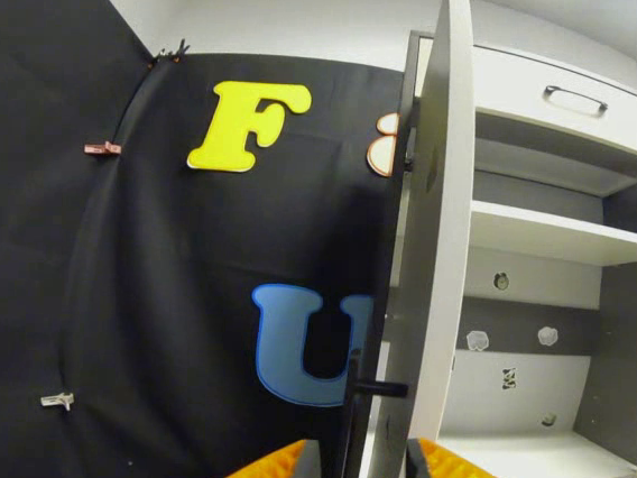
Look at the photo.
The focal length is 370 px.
Is the gap between the camera and pixel (486,156) smaller than 100 cm?
Answer:
yes
Quick one: depth of pixel (298,413)? In centimetres, please.
Answer:
74.6 cm
What's the distance to pixel (186,29) from the camera position? In centimetres, please.
Answer:
103.6 cm
Distance from pixel (186,29) to pixel (361,263)? In centimetres, please.
Answer:
113.2 cm
distance from pixel (509,220) to pixel (467,384)? In centimetres, please.
Answer:
42.7 cm
How far is pixel (393,82) located from pixel (486,156)? In centimetres, please.
Answer:
46.5 cm
What's the distance from my viewpoint to pixel (361,263)? In centimetres, please.
Answer:
80.7 cm
